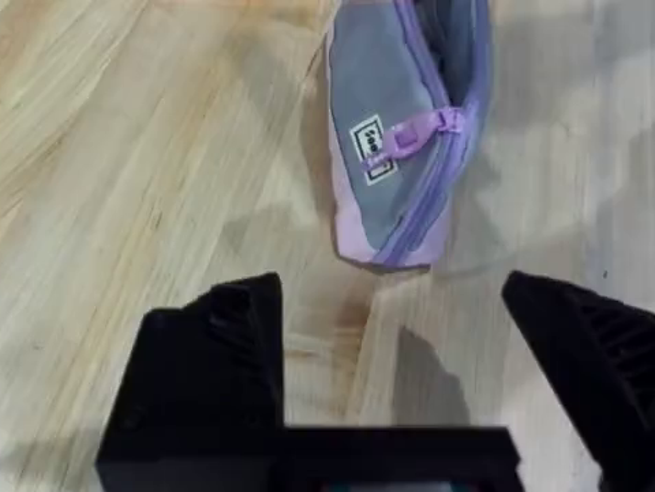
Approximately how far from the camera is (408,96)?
0.290 meters

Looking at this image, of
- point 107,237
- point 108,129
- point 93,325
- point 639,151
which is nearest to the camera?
point 93,325

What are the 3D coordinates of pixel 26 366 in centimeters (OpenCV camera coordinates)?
(-16.6, 6.7, 25.9)

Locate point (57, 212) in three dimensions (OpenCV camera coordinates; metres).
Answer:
(-0.169, -0.021, 0.297)

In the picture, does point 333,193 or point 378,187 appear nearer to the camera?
point 378,187

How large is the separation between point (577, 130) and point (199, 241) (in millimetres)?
313

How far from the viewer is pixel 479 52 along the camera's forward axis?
0.278 meters

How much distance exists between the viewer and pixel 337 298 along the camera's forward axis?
316 mm

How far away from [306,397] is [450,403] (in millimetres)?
88

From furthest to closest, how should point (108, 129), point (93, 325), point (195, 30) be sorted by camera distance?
point (195, 30)
point (108, 129)
point (93, 325)

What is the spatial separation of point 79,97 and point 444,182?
0.251m

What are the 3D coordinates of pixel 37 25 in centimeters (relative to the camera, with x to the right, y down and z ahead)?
(-21.3, -16.2, 34.9)

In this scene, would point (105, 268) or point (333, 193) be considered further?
point (333, 193)

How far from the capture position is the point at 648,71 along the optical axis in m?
0.466

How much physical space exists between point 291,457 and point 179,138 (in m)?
0.286

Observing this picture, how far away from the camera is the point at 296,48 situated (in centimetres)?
39.1

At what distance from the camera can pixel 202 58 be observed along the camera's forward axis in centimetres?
36.9

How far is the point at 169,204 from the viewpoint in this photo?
316mm

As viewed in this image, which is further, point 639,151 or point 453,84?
point 639,151

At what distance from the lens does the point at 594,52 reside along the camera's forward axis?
18.16 inches

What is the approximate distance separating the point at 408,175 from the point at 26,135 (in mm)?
248

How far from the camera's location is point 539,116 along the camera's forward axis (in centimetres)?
41.6

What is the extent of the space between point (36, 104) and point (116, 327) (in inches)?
6.66
